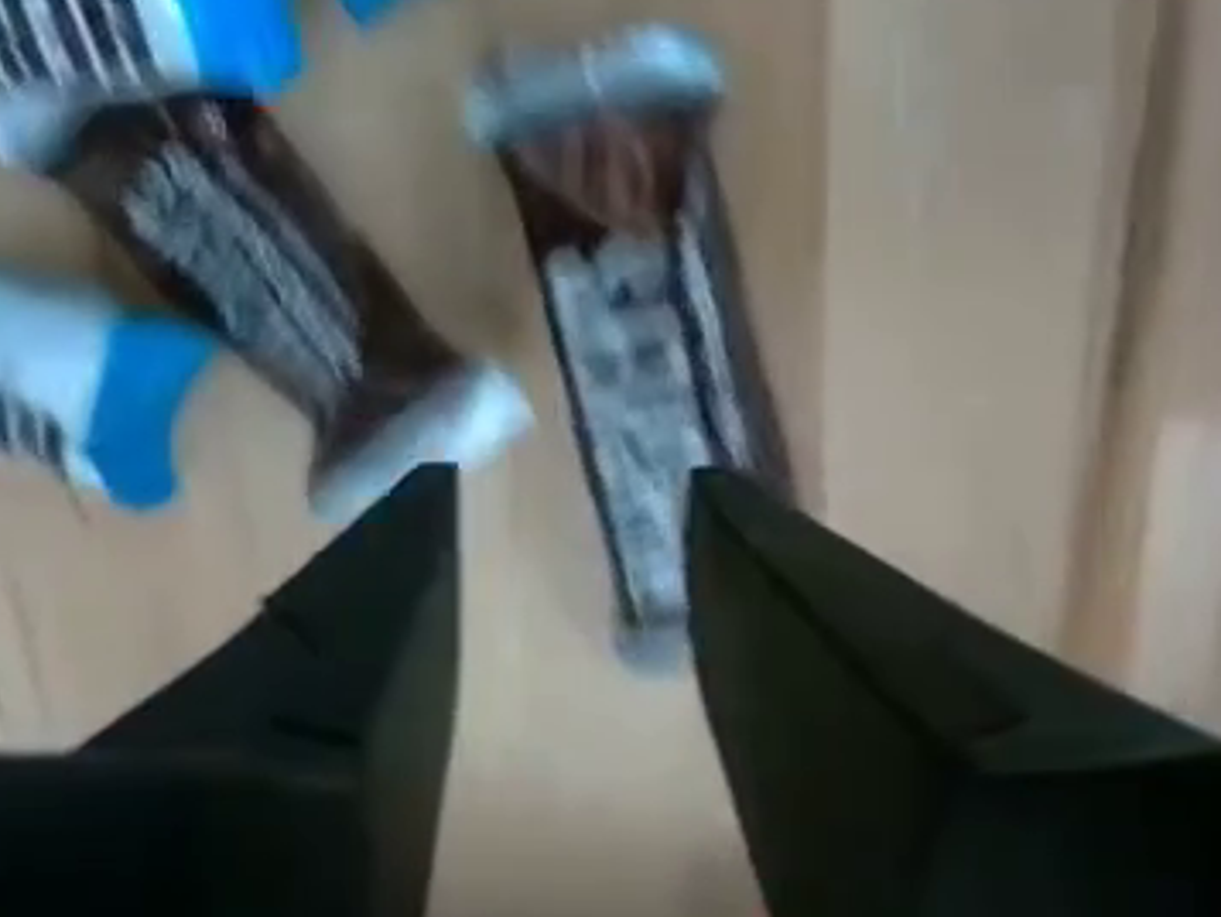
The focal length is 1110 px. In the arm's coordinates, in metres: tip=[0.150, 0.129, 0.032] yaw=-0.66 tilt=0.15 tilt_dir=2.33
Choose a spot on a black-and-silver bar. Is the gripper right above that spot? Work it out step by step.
Black-and-silver bar: pixel (644, 398)
Spot straight below the gripper: (620, 393)
Offset right in the image: about 0.004 m
Offset up in the image: about -0.001 m
Image right, in the arm's axes = (cos(yaw), sin(yaw)) = (cos(-0.66), sin(-0.66)) = (0.790, -0.613)
Image up, in the arm's axes = (-sin(yaw), cos(yaw)) = (0.613, 0.790)
Move = offset right * image right + offset up * image up = 0.004 * (0.790, -0.613) + (-0.001) * (0.613, 0.790) = (0.003, -0.003) m
Target = tip + move = (0.150, 0.129) + (0.003, -0.003) = (0.153, 0.126) m
Length of the move = sqrt(0.003^2 + (-0.003)^2) = 0.004 m
Lined up (within 0.02 m)? 0.004 < 0.02, so yes
